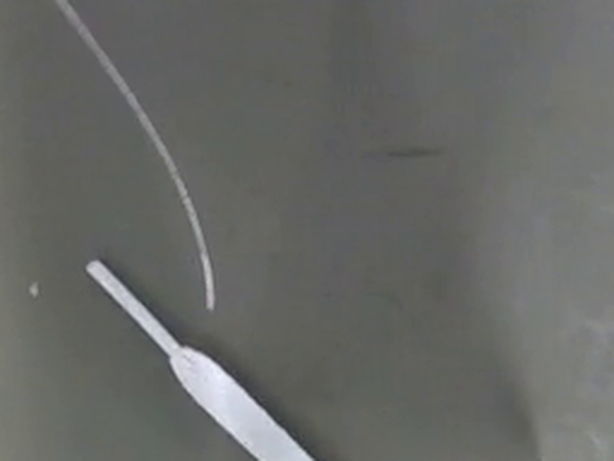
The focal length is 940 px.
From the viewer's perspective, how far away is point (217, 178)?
0.141 metres

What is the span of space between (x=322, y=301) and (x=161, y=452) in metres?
0.038

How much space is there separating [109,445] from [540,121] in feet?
0.280

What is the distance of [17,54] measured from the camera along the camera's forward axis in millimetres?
138

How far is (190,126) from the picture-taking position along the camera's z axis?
5.46 inches

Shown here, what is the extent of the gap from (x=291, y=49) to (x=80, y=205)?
39 millimetres

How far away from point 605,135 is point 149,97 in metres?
0.065

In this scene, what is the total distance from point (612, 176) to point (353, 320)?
44 mm

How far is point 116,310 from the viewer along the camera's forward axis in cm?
14.7

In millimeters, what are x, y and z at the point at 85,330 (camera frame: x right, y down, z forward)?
(-35, 16, 148)

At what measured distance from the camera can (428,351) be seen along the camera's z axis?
14.5 centimetres

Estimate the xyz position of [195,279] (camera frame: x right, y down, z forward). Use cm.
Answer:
(-1.7, 0.8, 14.5)

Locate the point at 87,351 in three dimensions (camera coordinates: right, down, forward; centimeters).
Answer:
(-3.4, 1.9, 14.9)

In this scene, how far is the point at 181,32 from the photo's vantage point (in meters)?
0.136

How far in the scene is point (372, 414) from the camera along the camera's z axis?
0.488 feet

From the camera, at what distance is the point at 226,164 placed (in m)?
0.140

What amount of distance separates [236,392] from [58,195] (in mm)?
40

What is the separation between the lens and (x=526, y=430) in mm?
148
